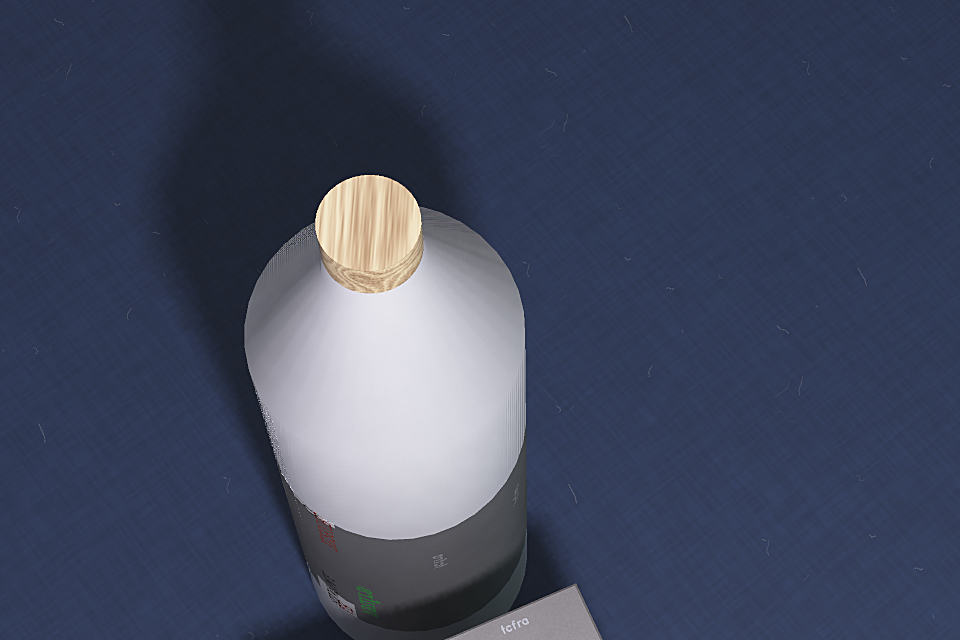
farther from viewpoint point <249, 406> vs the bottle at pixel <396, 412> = point <249, 406>
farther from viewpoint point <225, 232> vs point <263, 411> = point <225, 232>
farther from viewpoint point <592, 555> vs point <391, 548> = point <592, 555>
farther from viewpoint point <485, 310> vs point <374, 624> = point <374, 624>
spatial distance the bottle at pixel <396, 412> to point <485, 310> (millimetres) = 41
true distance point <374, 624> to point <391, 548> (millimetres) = 105
